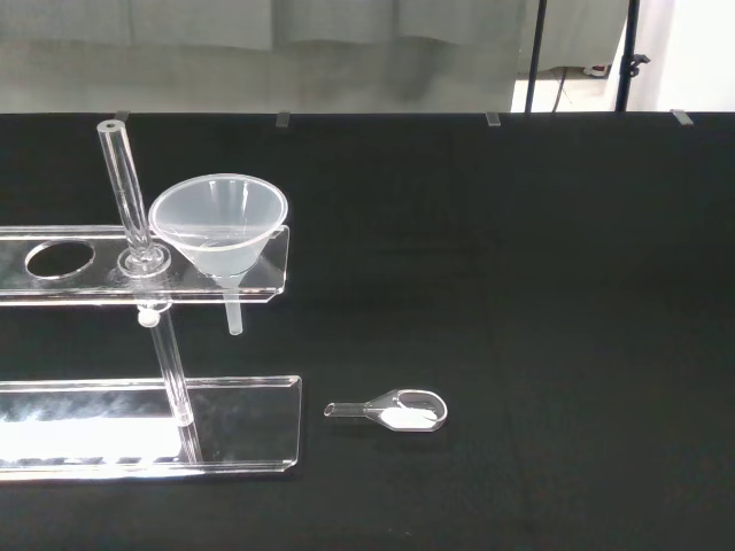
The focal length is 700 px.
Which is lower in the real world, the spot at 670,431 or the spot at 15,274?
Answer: The spot at 670,431
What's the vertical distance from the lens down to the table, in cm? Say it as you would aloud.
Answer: Forty-nine centimetres
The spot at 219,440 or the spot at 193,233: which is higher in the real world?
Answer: The spot at 193,233
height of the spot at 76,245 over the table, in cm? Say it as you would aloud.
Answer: Eighteen centimetres
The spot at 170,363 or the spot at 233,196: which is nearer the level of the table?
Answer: The spot at 170,363
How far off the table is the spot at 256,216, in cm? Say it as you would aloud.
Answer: Twenty centimetres
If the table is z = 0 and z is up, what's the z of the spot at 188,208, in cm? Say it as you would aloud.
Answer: Twenty-one centimetres
